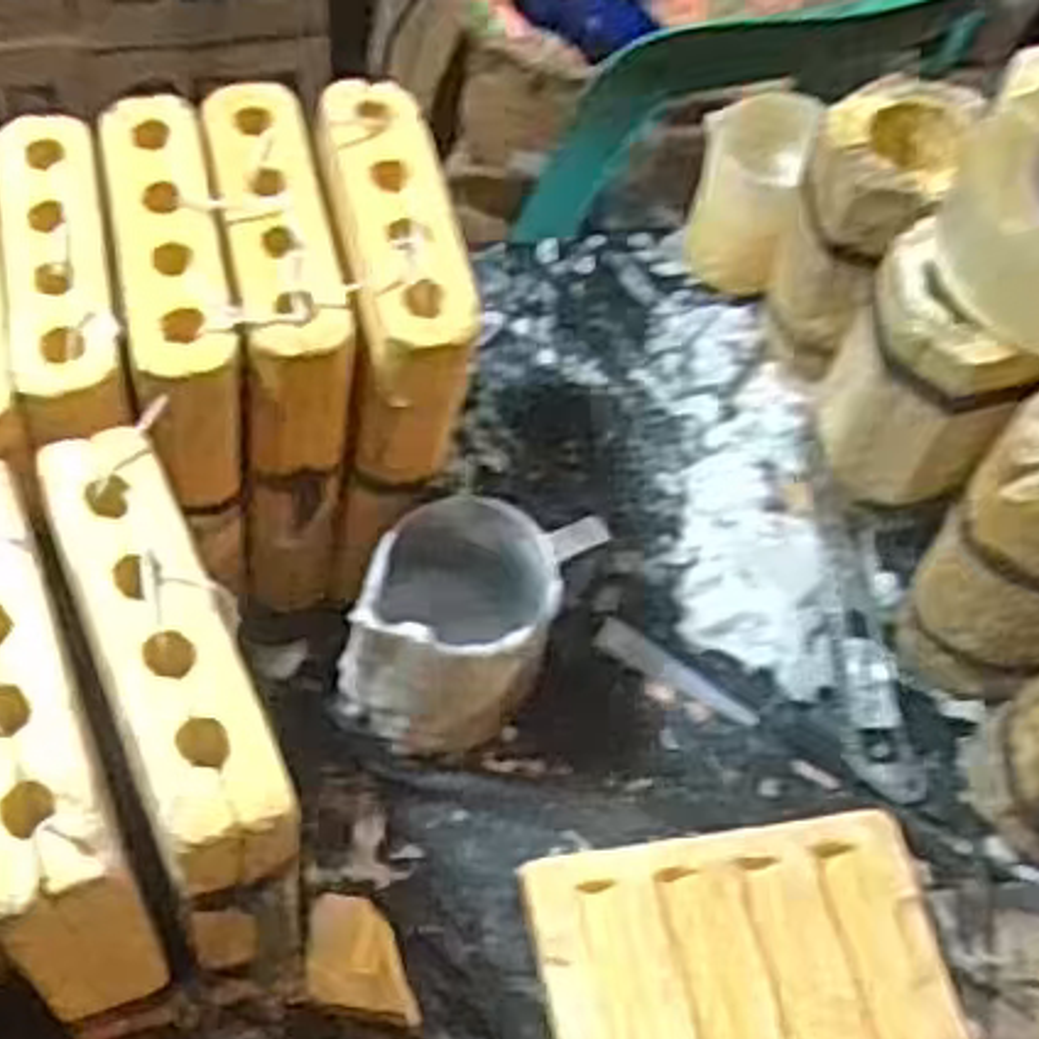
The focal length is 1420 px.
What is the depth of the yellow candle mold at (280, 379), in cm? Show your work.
Edges: (266, 83), (317, 605)
Physical size ≈ 25.8 cm
Size in the image = √((317 - 266)² + (605 - 83)²) = 524 px
Distance = focal length × physical size / size in the image = 1420 × 25.8 / 524 = 69.9 cm
